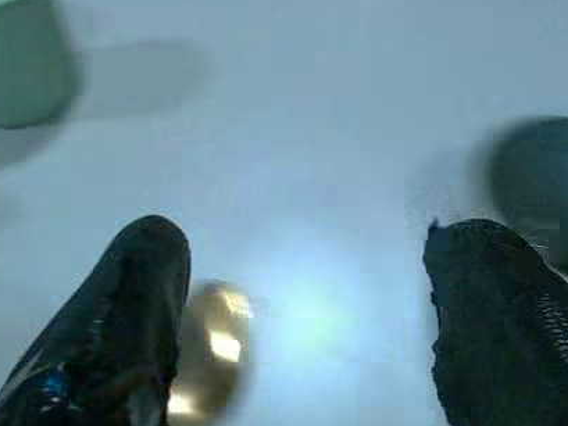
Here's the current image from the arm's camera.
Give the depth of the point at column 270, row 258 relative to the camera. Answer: The point at column 270, row 258 sits about 26 cm away.
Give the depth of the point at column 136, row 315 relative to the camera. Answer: The point at column 136, row 315 sits about 7 cm away.
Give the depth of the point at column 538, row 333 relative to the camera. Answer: The point at column 538, row 333 sits about 7 cm away.
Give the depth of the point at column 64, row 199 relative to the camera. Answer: The point at column 64, row 199 sits about 29 cm away.
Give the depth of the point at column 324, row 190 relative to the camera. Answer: The point at column 324, row 190 sits about 29 cm away.
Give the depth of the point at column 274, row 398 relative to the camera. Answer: The point at column 274, row 398 sits about 22 cm away.
